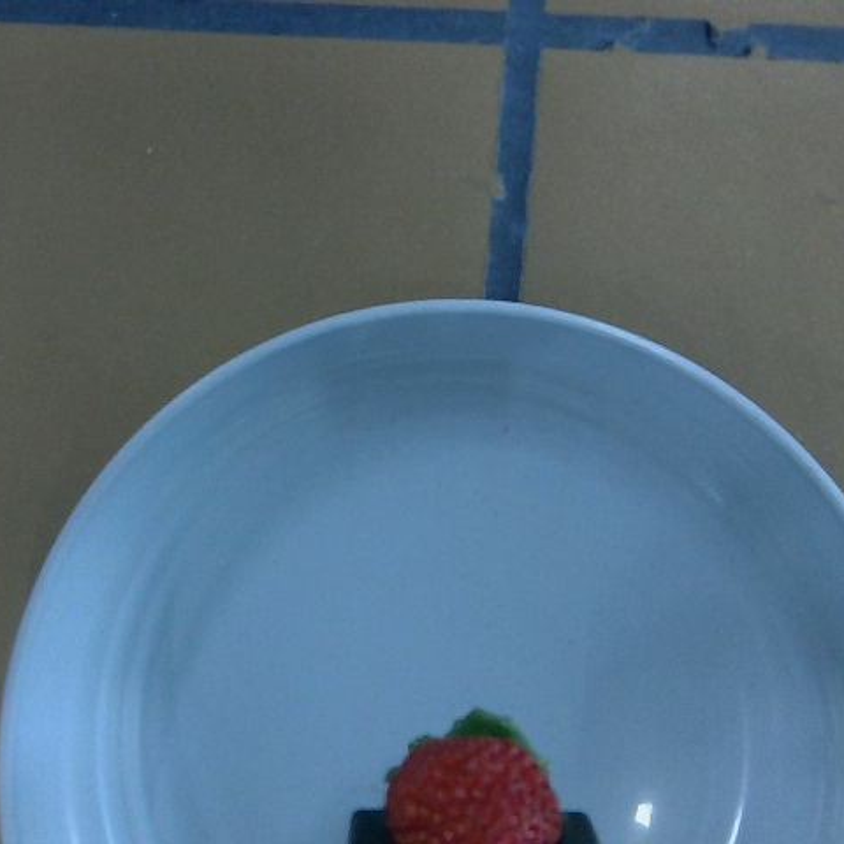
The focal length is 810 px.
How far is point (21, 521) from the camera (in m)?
0.210
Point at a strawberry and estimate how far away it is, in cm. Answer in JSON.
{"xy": [472, 786], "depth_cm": 13.5}
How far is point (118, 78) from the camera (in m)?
0.221
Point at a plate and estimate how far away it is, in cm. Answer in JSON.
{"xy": [417, 514], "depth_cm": 20.1}
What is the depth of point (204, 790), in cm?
19.8
